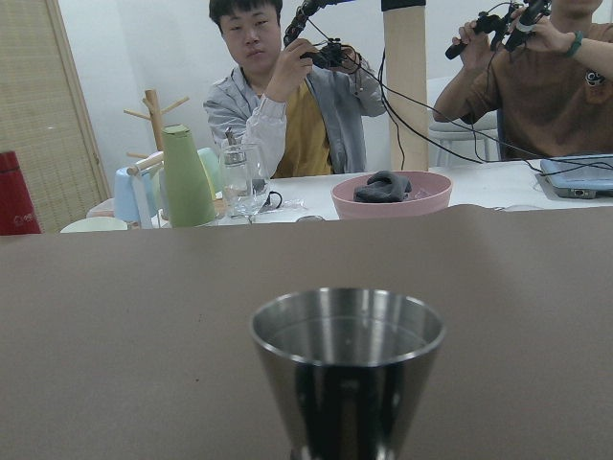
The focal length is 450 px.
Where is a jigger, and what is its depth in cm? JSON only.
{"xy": [335, 402], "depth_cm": 15.5}
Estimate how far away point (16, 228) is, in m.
0.739
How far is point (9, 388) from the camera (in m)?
0.324
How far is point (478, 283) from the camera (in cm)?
38.7
